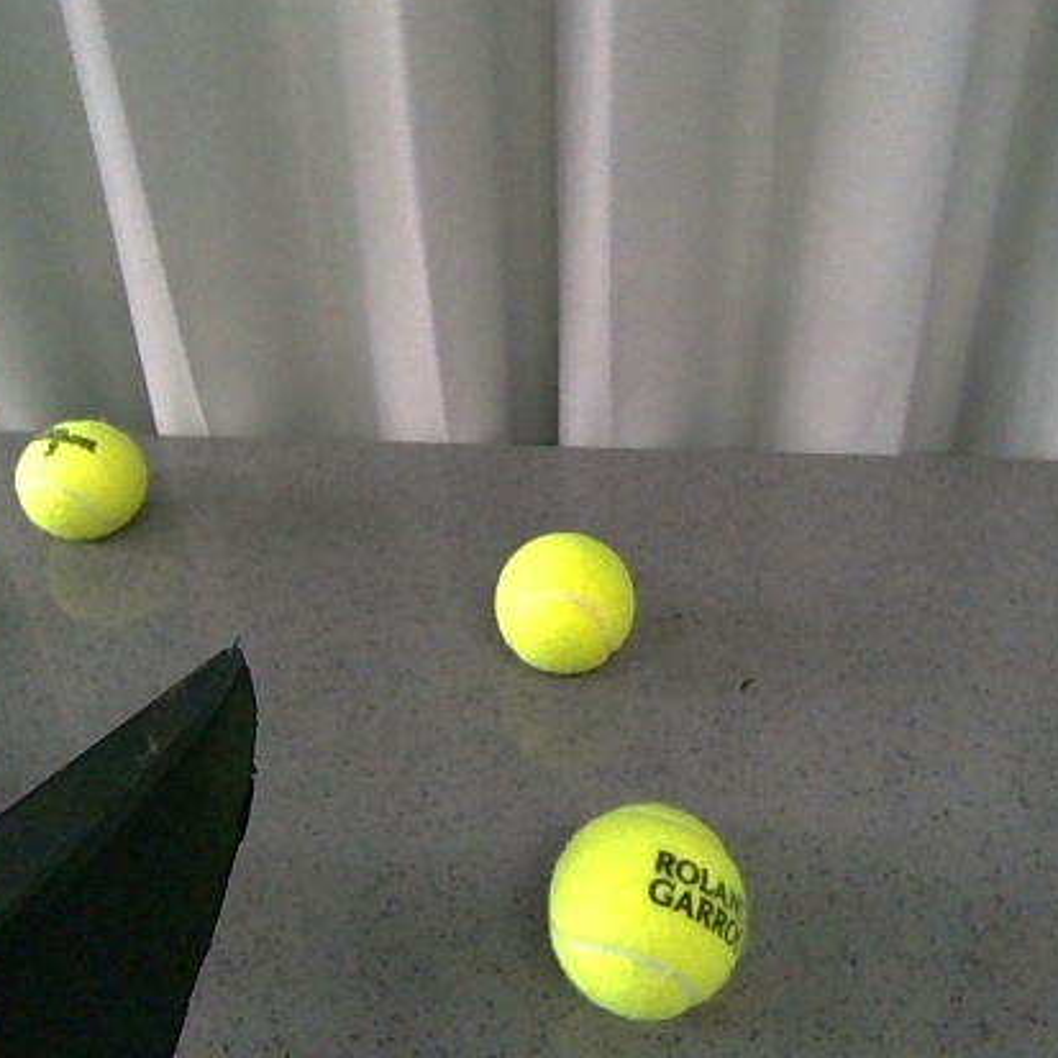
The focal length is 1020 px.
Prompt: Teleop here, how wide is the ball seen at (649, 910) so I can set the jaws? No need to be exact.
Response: About 0.07 m across.

